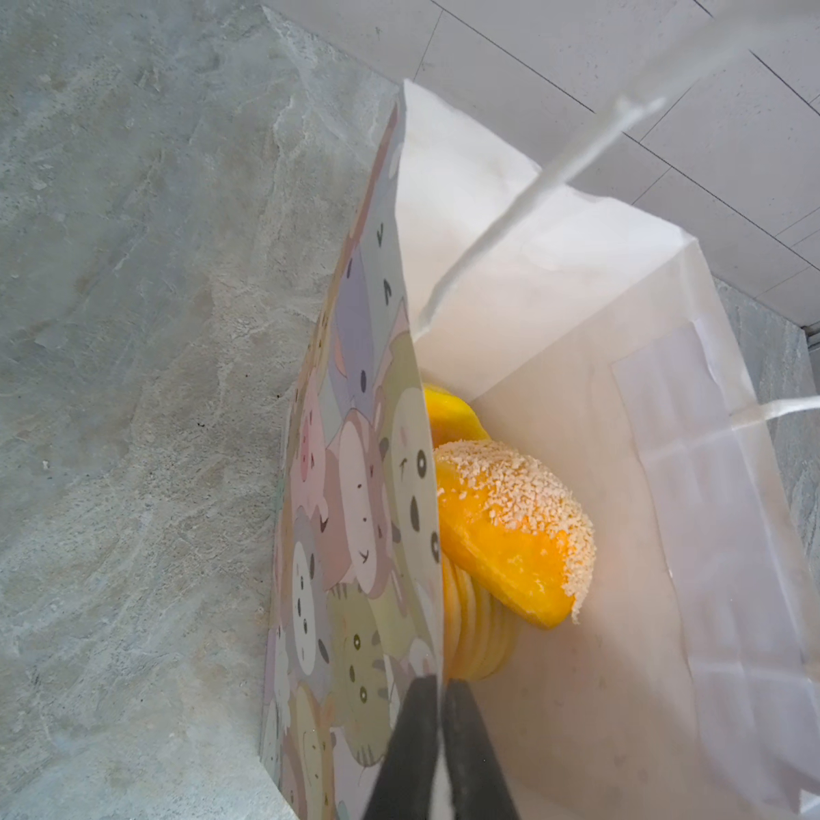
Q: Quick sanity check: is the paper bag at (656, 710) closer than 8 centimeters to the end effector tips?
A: no
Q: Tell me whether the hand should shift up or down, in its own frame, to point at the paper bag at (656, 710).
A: down
